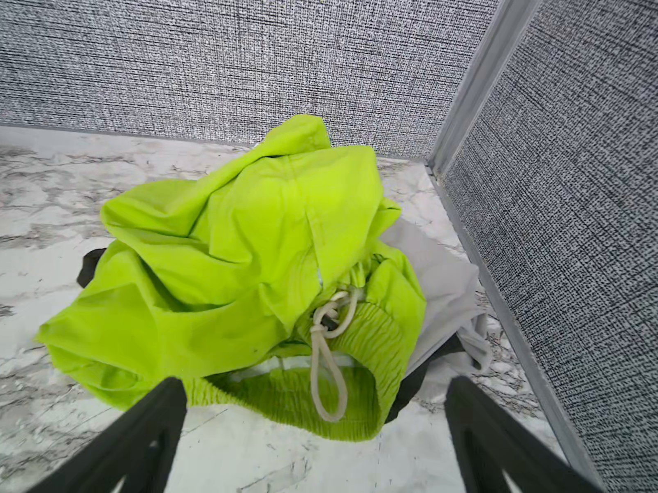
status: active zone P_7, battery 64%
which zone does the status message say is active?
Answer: the active zone is P_7.
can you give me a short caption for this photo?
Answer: a crumpled pile of clothes, with a neon yellow-green garment on top, sits on a marble-patterned surface in front of a gripper.
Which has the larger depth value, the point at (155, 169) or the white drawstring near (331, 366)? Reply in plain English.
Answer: Ranking the point at (155, 169) and the white drawstring near (331, 366) by depth, the farther comes out as the point at (155, 169).
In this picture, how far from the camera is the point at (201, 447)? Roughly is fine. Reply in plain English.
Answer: The point at (201, 447) has a depth from the camera of 24 centimeters.
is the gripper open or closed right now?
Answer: the gripper is open, with its two dark fingers spread apart.
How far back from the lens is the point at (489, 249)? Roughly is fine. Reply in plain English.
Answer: The point at (489, 249) sits 49 centimeters from the camera.
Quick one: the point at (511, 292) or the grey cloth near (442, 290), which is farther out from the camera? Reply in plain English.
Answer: In terms of distance to the camera, between the grey cloth near (442, 290) and the point at (511, 292) the larger belongs to the point at (511, 292).
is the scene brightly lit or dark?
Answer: brightly lit
